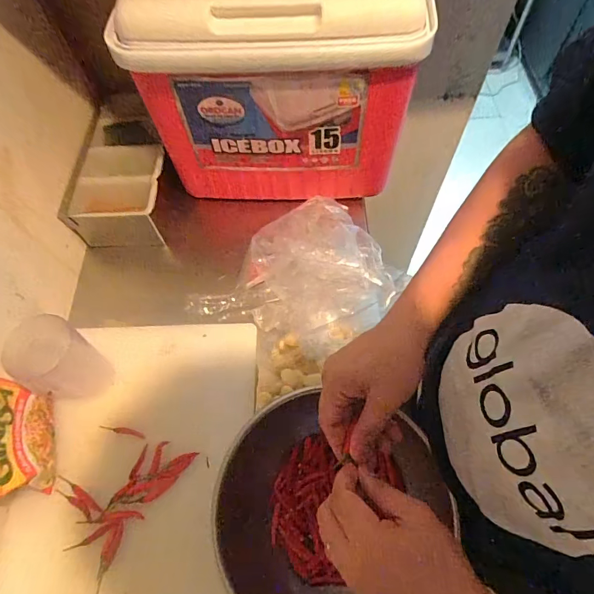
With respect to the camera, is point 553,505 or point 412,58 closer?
point 553,505

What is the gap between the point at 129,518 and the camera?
0.476 m

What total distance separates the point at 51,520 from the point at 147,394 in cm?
17.9

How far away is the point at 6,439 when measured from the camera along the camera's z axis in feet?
1.462

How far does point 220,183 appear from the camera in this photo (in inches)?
26.77

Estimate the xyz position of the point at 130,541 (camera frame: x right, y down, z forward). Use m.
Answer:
(-0.199, 0.292, 0.465)

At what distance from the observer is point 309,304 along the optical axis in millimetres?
522

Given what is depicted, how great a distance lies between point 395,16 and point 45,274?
0.573 meters

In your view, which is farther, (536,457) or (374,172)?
(374,172)

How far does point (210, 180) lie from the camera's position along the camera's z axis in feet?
2.206

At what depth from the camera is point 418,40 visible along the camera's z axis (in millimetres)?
454

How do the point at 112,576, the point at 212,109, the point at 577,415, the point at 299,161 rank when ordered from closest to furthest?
the point at 577,415, the point at 112,576, the point at 212,109, the point at 299,161

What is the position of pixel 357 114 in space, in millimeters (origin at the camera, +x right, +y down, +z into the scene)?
(84, -254, 543)

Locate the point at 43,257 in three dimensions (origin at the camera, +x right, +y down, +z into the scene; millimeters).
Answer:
(-371, -57, 569)

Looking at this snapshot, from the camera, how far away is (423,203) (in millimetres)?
1043

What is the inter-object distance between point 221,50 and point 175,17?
0.201 ft

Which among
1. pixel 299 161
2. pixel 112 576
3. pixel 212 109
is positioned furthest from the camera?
pixel 299 161

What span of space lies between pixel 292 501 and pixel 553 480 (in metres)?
0.321

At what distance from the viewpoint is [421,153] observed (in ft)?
2.940

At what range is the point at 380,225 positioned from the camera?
41.17 inches

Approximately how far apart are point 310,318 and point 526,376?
11.89 inches

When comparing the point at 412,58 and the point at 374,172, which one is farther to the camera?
the point at 374,172

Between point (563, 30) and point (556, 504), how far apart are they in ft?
6.319
